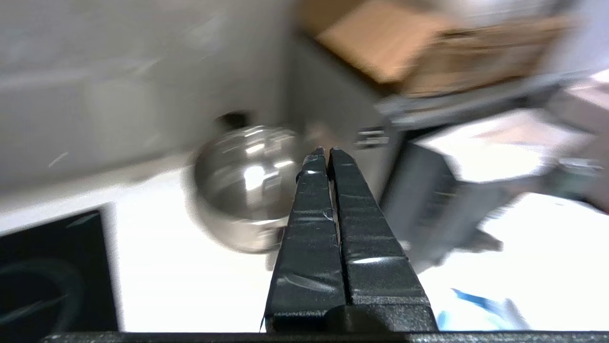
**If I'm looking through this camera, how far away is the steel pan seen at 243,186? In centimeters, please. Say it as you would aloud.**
sixty-five centimetres

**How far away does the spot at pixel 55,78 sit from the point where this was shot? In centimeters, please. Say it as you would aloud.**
forty-nine centimetres

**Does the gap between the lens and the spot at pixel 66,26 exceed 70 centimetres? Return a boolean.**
false

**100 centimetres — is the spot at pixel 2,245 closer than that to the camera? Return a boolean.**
true

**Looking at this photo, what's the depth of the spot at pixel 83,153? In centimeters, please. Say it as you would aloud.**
fifty-nine centimetres

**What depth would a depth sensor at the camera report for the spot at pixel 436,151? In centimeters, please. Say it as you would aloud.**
forty-two centimetres

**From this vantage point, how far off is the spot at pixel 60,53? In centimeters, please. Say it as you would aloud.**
forty-seven centimetres

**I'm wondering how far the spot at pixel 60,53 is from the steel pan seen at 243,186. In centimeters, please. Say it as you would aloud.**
thirty-seven centimetres

